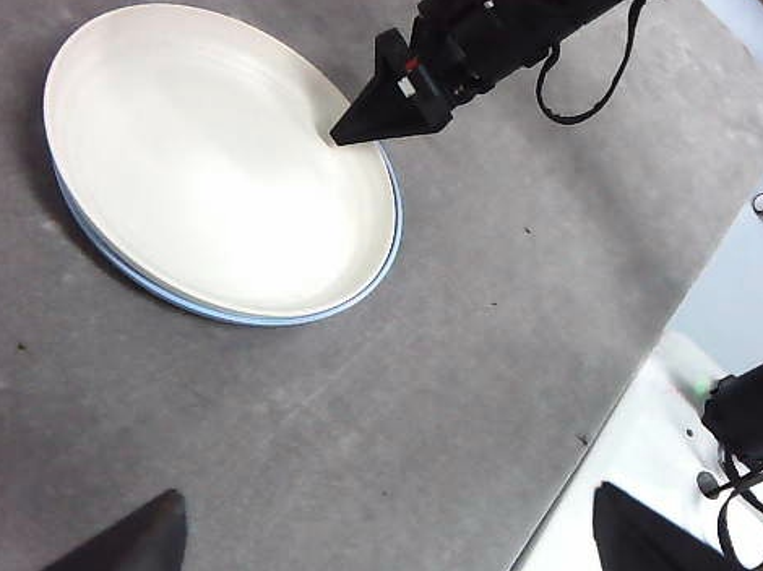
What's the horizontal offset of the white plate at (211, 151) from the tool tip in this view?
10.9cm to the left

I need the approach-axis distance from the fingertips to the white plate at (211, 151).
about 34.5cm

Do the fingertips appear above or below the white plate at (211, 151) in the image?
below

